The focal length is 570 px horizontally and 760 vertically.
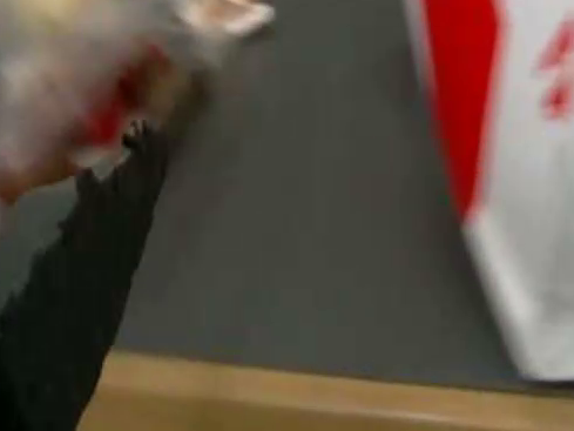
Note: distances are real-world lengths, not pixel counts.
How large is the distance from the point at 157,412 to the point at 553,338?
14.1cm

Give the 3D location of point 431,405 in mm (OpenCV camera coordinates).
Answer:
(50, 49, 198)

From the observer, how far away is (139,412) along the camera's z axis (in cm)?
22.4

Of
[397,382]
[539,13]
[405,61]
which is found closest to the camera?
[539,13]

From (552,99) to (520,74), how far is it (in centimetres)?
1.2

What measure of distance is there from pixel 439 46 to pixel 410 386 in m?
0.09

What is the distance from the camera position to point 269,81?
38.5 centimetres

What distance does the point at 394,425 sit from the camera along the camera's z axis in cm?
19.9

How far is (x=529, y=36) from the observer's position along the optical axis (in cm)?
15.8

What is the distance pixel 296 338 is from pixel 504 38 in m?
0.11

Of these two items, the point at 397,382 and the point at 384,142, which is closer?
the point at 397,382

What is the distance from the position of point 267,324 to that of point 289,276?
0.02 metres

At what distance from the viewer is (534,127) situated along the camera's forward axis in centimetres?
16.4

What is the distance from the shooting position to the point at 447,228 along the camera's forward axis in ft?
0.85

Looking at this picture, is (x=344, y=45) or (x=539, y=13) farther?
(x=344, y=45)

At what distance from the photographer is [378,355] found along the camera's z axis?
213mm

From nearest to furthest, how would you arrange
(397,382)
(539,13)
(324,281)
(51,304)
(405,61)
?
1. (51,304)
2. (539,13)
3. (397,382)
4. (324,281)
5. (405,61)

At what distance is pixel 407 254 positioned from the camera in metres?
0.25

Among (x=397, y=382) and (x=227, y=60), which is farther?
(x=227, y=60)

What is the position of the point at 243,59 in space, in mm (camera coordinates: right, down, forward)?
(-30, -85, 414)

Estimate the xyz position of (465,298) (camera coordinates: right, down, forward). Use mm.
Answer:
(72, 25, 227)

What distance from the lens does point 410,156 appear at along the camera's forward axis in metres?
0.30

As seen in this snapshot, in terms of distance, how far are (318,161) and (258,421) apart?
12.6cm
